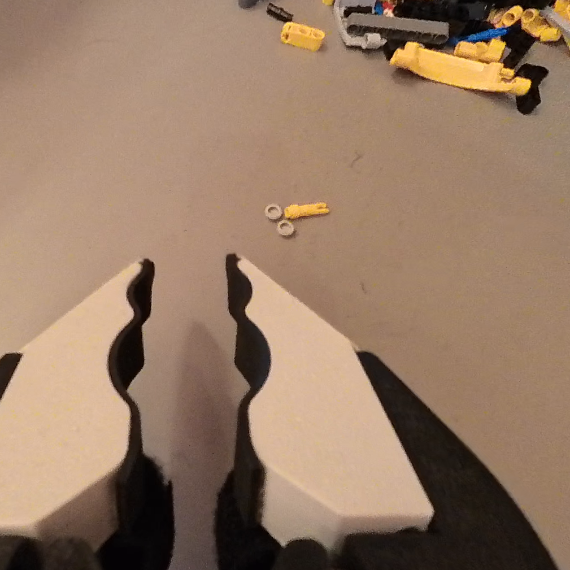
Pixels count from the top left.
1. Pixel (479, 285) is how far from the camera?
roughly 23 centimetres
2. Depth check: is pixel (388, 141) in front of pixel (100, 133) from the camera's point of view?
no
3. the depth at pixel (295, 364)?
roughly 9 centimetres
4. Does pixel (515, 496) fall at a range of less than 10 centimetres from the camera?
no
